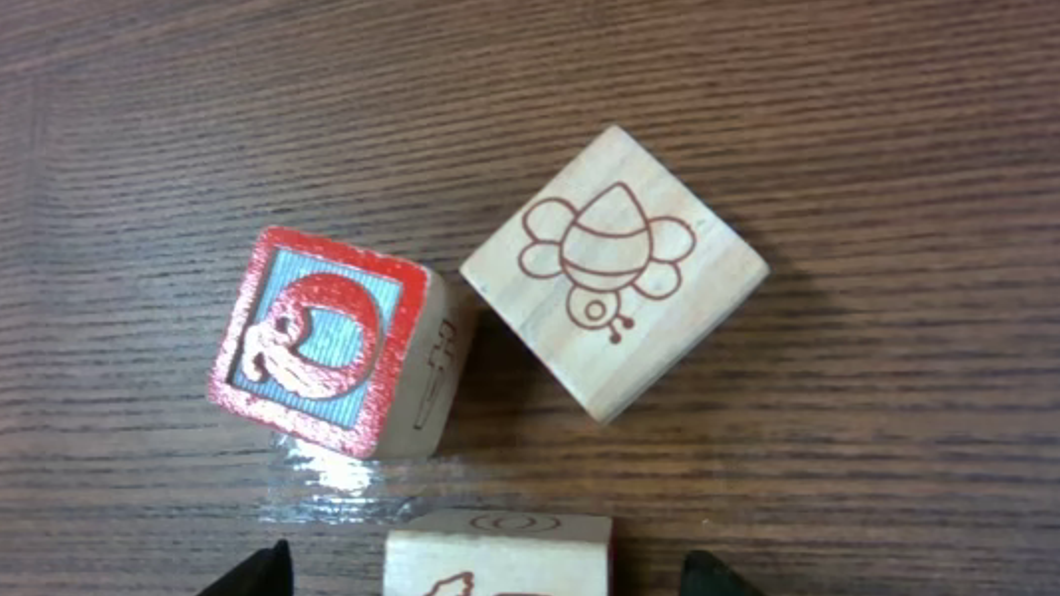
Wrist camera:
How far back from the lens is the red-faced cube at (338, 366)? 0.095 m from the camera.
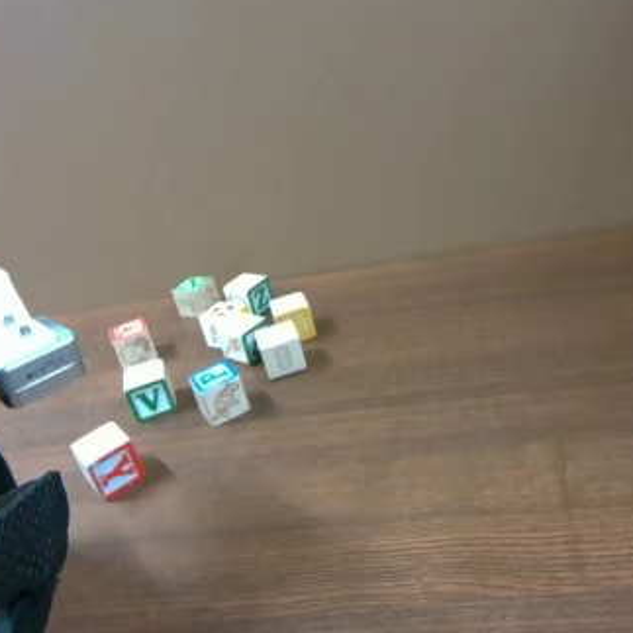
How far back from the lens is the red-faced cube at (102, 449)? 0.383 m from the camera.
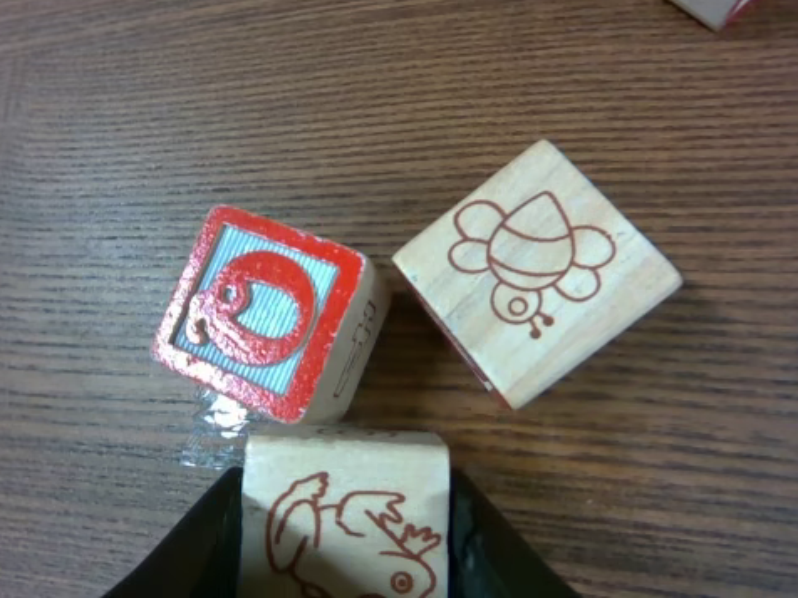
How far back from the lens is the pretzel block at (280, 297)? 0.089 m from the camera.
